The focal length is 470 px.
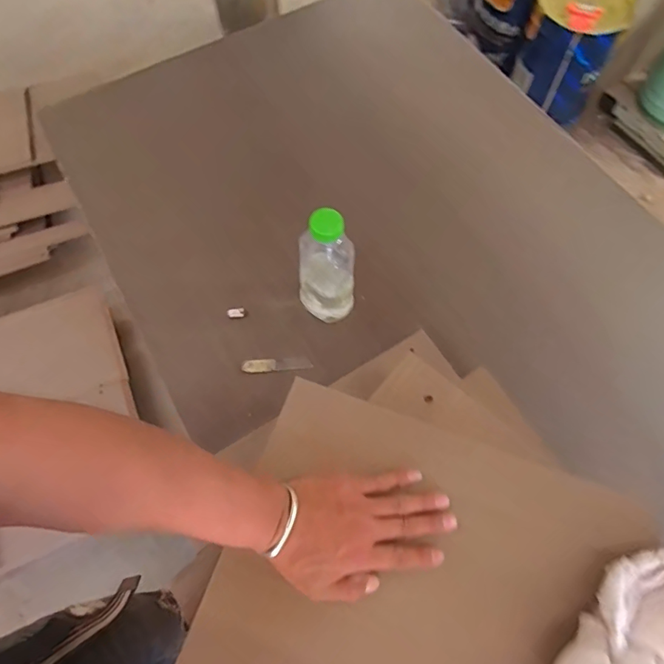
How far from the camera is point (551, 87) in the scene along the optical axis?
4.569 ft

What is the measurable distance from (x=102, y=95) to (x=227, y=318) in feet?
1.667

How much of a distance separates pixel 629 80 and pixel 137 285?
176.0 cm

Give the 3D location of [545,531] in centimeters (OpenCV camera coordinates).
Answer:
(21.2, 19.8, 46.3)

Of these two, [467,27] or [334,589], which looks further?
[467,27]

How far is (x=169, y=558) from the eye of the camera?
1.174 meters

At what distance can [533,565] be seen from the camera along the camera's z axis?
44.9 centimetres

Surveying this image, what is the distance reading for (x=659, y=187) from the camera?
5.003 ft

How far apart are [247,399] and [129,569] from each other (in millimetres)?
754

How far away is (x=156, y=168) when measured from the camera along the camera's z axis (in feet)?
2.695

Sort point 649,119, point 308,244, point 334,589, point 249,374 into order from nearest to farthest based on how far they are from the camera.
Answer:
1. point 334,589
2. point 308,244
3. point 249,374
4. point 649,119

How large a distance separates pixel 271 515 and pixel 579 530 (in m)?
0.308

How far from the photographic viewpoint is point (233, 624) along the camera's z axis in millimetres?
433

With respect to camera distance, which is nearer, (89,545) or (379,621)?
(379,621)

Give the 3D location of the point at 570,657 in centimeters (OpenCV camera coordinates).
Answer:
(19.6, 26.9, 38.5)

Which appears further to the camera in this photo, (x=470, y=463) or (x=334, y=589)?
(x=470, y=463)

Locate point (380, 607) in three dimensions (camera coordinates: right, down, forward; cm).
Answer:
(4.7, 26.7, 45.4)

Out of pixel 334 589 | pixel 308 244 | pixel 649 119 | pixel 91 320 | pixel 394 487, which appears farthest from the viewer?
pixel 649 119

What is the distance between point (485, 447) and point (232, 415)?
362mm

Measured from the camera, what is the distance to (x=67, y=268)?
1466mm

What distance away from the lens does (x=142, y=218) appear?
0.845 meters

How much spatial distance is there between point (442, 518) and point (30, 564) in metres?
1.074

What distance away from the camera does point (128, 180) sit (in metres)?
0.821
